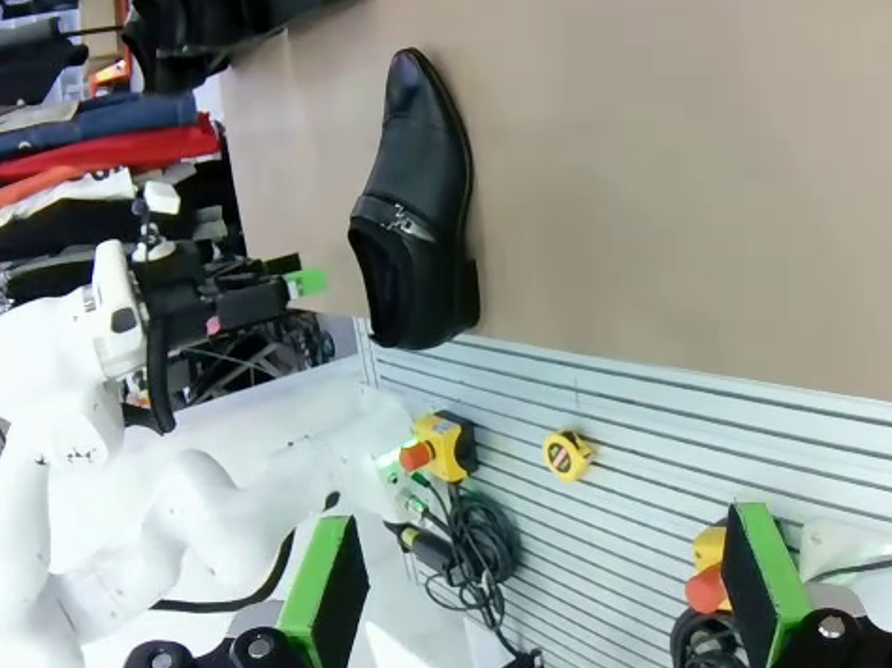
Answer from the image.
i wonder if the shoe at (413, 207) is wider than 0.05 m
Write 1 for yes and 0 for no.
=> 1
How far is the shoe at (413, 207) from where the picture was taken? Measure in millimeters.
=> 582 mm
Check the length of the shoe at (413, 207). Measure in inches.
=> 10.9 in
